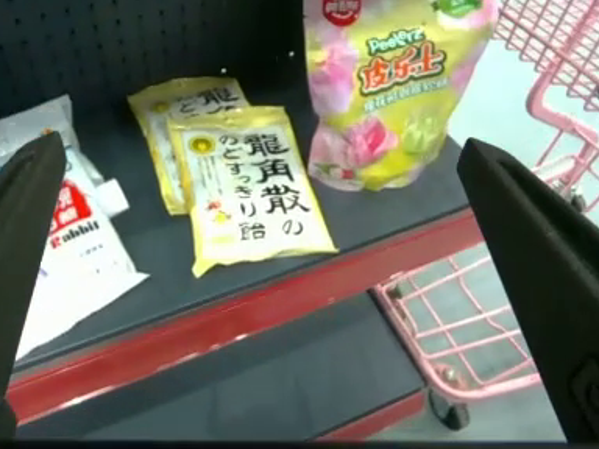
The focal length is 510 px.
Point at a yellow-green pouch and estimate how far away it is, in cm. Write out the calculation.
Location: (256, 222)
Opposite edges: (185, 198), (305, 175)
Span in pixels = √((305 - 185)² + (198 - 175)²) = 122 px
True span ≈ 12.0 cm
Distance from the camera = focal length · true span / span in pixels = 510 · 12.0 / 122 = 50.2 cm
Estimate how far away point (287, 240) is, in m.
0.466
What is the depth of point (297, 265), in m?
0.464
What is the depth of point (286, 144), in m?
0.538
